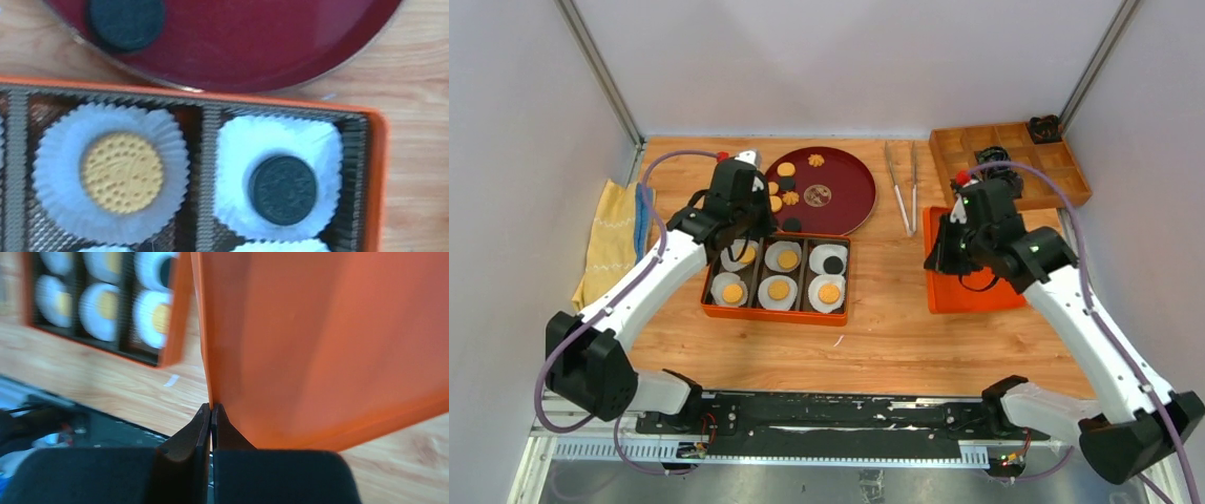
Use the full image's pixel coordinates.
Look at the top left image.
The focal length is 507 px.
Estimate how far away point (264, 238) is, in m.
0.328
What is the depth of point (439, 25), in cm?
37.0
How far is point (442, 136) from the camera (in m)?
0.379
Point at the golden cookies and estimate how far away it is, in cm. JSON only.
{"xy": [122, 172], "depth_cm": 29.2}
